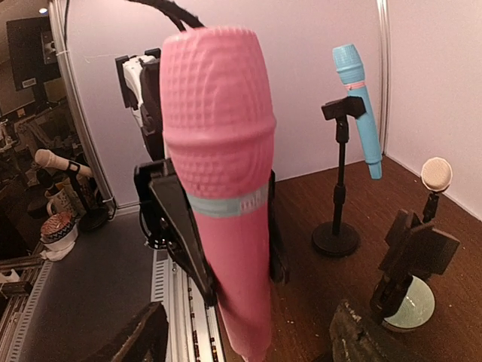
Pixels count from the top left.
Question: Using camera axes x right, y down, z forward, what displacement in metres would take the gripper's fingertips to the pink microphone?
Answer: (-0.010, -0.073, -0.011)

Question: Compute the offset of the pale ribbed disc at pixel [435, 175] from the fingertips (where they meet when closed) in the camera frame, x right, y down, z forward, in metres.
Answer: (0.265, -0.060, 0.196)

